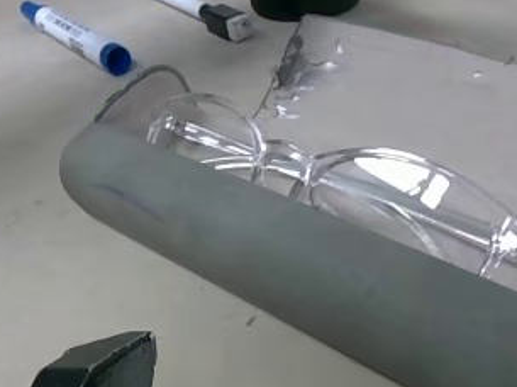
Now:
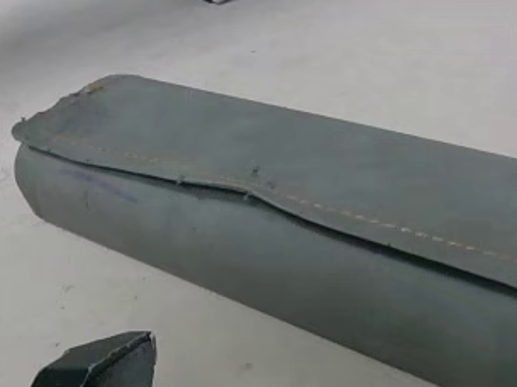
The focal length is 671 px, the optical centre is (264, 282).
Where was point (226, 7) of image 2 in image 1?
[244, 46]
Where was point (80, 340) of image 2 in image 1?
out of view
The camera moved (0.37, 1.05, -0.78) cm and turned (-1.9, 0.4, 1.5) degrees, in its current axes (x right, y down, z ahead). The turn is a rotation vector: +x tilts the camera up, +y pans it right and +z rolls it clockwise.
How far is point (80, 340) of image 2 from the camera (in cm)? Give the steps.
Same point in image 1: out of view, so can't triangulate
Depth by eye ≈ 16.5 cm
